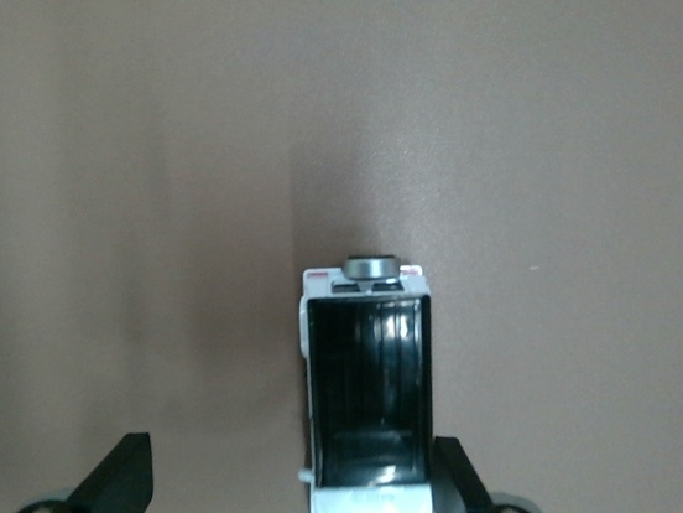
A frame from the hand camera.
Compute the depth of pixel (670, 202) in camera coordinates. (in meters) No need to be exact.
roughly 0.21 meters
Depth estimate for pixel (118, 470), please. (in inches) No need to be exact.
roughly 5 inches
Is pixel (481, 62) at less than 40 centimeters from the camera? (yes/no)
yes
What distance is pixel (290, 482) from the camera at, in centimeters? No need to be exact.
roughly 22 centimeters
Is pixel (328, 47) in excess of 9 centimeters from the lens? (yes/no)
yes
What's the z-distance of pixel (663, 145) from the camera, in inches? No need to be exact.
roughly 8 inches
